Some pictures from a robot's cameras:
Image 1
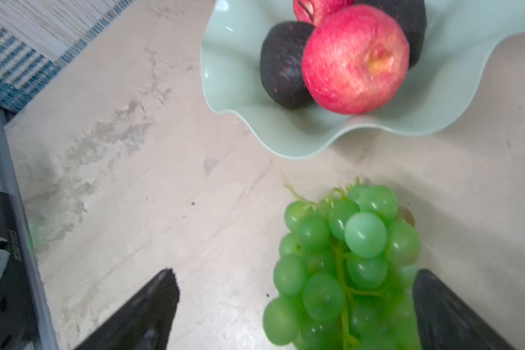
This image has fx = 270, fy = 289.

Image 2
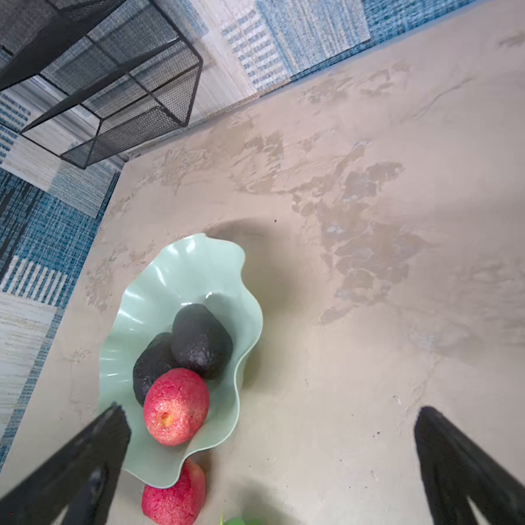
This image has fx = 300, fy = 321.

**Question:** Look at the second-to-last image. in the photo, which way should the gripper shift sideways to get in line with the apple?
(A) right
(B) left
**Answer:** A

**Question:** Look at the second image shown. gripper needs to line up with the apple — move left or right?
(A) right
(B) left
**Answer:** B

